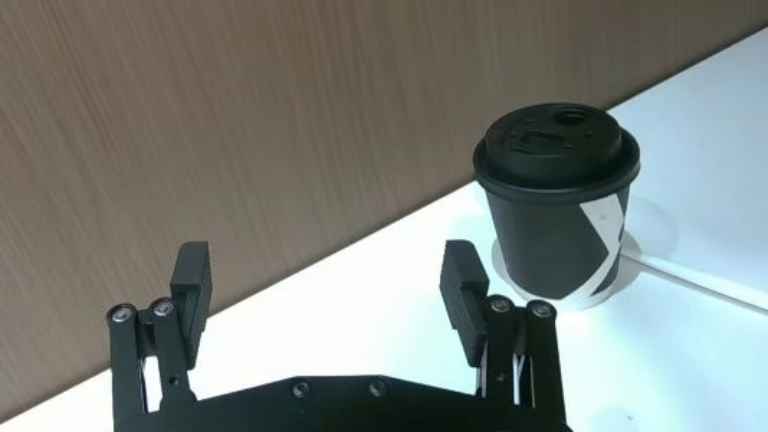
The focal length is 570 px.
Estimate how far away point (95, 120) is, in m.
0.350
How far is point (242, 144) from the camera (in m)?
0.397
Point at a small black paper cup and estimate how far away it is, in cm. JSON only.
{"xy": [557, 205], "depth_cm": 29.4}
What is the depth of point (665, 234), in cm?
37.5
